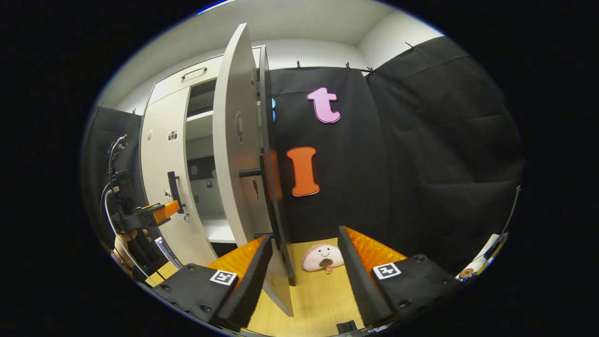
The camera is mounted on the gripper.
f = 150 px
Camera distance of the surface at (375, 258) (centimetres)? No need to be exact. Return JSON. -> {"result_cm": 8}
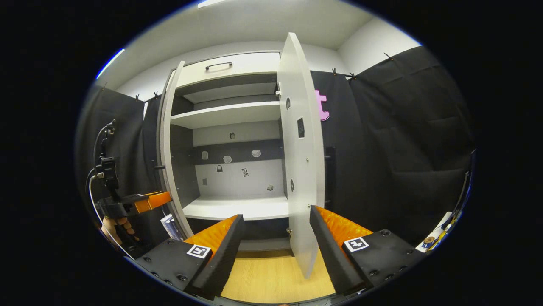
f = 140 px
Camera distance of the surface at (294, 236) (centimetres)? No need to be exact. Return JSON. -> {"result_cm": 25}
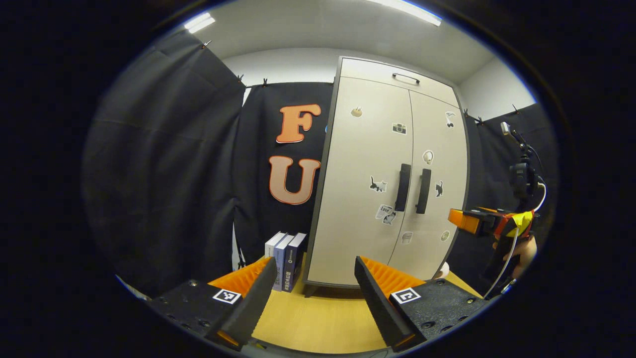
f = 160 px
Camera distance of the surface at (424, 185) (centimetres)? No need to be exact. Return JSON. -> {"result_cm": 39}
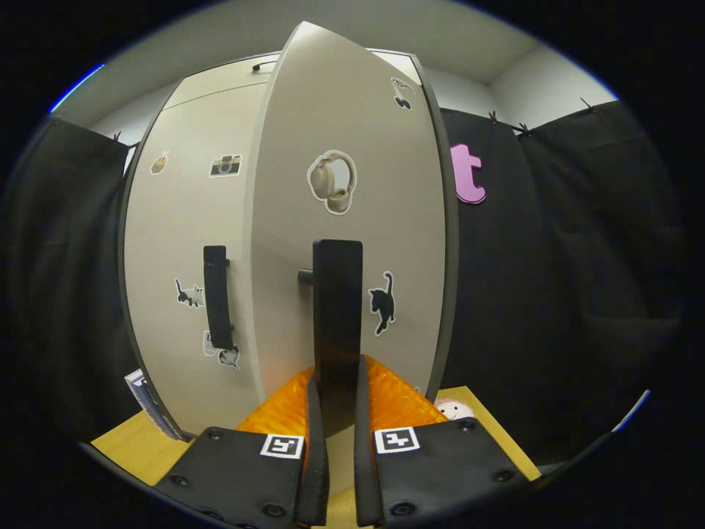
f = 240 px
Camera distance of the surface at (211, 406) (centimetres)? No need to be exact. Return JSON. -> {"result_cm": 15}
